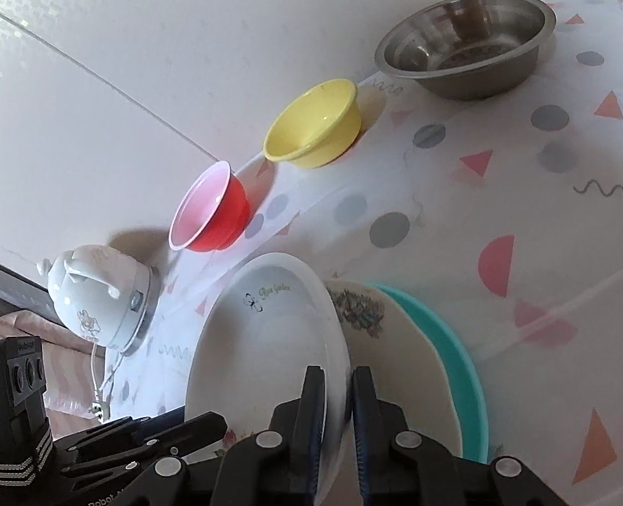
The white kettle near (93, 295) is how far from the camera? ~38.2 cm
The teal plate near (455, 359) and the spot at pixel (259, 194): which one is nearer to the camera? the teal plate near (455, 359)
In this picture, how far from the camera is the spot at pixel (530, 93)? ~19.8 cm
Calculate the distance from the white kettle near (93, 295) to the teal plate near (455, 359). ~44.3 cm
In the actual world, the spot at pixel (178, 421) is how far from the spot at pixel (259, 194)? ~26.5 cm
